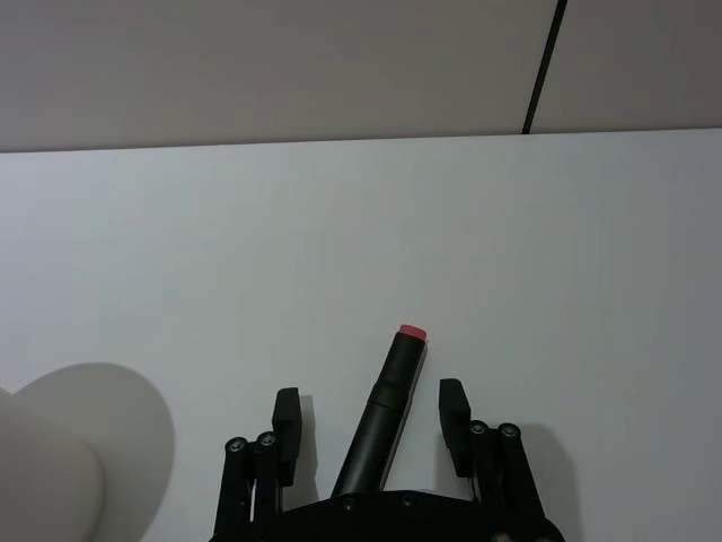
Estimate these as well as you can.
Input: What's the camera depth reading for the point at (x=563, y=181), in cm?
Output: 26.6 cm
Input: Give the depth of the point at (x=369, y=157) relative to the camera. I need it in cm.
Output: 28.1 cm
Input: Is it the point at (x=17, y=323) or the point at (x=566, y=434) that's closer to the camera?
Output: the point at (x=566, y=434)
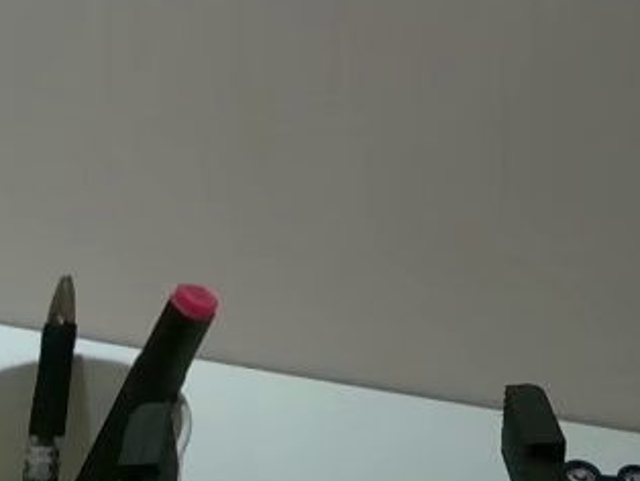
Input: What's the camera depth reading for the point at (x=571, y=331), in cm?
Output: 43.8 cm
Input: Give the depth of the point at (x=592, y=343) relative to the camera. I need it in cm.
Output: 43.8 cm
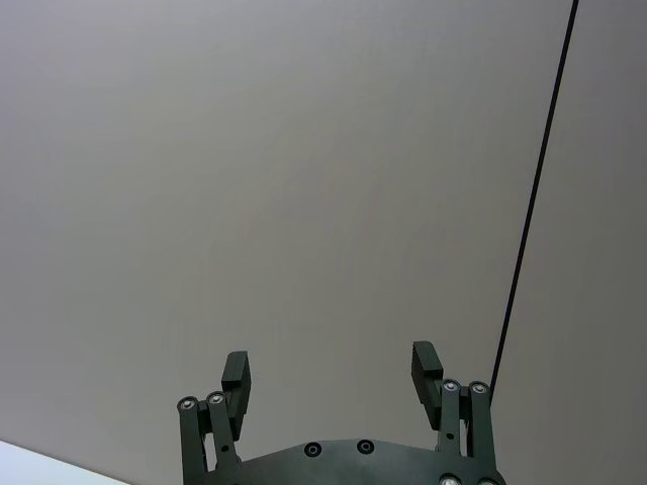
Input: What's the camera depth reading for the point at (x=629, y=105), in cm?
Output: 29.6 cm
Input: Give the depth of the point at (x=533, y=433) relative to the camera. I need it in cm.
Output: 35.5 cm
